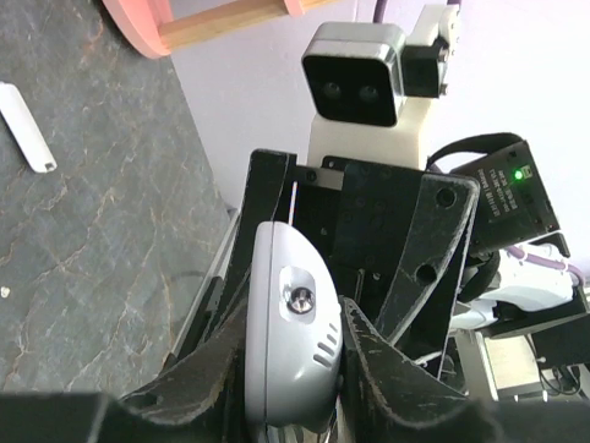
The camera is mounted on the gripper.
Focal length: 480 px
Camera distance of pixel (202, 279) (m)? No need to be exact. Format: JSON
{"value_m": 0.59}
Looking at this photo, what's the depth of pixel (512, 428) (m)? No need to be exact. Format: JSON
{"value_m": 0.03}
Work out how much farther pixel (348, 202) lies from the camera than pixel (345, 371) does. (Unit: m) No need to be exact. Format: JSON
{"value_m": 0.12}
What is the distance between the camera and pixel (260, 231) (m)? No need to be exact. Format: JSON
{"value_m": 0.11}
